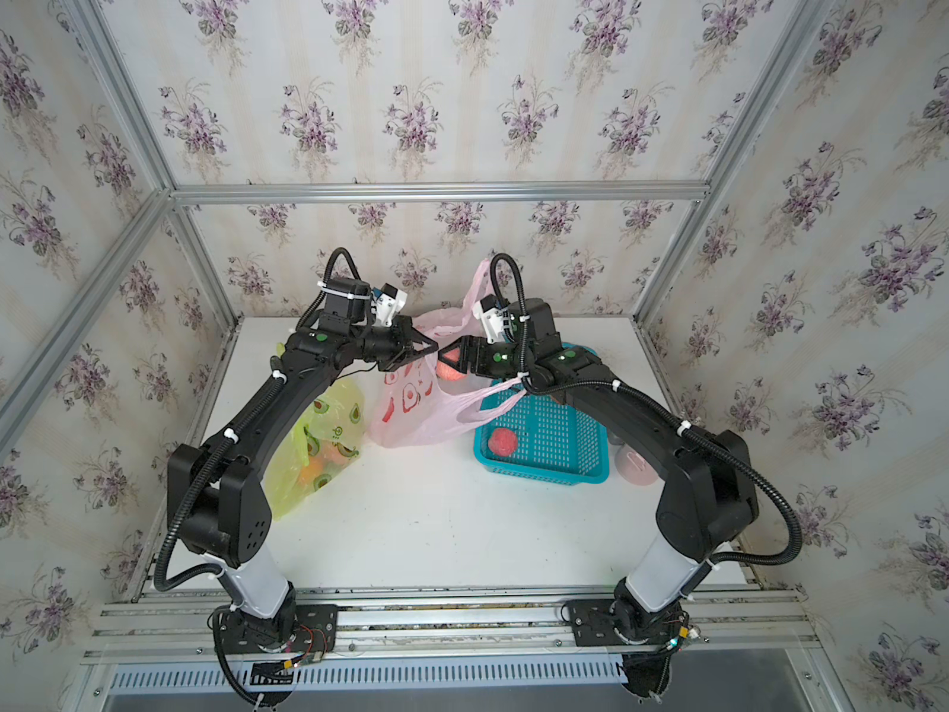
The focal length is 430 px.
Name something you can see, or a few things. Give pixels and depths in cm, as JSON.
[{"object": "aluminium base rail", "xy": [751, 651], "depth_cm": 73.5}]
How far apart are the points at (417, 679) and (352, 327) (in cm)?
57.6
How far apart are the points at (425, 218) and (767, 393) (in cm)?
80.8
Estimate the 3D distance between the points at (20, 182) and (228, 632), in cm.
76.4
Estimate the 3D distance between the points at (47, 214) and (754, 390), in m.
1.302
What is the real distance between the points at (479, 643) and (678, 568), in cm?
36.5
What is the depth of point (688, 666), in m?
0.711
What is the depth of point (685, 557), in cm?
51.6
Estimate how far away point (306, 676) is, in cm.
70.1
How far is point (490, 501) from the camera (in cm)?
89.2
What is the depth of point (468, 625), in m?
0.755
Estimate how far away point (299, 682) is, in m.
0.695
